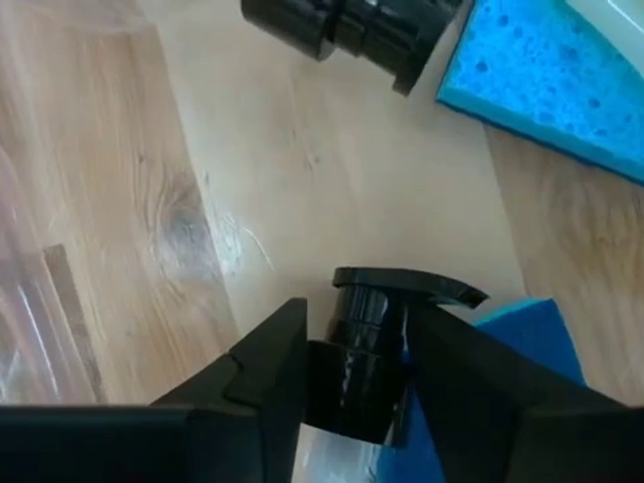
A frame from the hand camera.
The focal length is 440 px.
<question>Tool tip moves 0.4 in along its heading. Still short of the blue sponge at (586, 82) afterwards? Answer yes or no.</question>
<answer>yes</answer>
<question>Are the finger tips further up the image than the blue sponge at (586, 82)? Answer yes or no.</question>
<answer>no</answer>
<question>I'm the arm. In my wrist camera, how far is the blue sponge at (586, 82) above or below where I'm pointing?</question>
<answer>up: 2 in</answer>
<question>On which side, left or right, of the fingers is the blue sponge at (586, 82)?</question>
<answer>right</answer>
